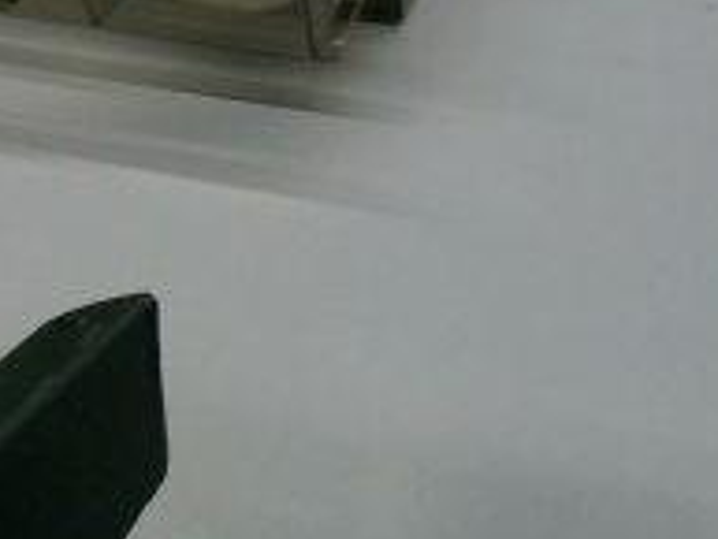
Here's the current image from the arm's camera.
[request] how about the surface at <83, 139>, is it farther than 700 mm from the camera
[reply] no
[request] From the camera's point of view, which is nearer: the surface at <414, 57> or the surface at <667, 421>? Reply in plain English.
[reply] The surface at <667, 421> sits closer.
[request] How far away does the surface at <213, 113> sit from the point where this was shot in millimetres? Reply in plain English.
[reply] The camera is 281 mm from the surface at <213, 113>.
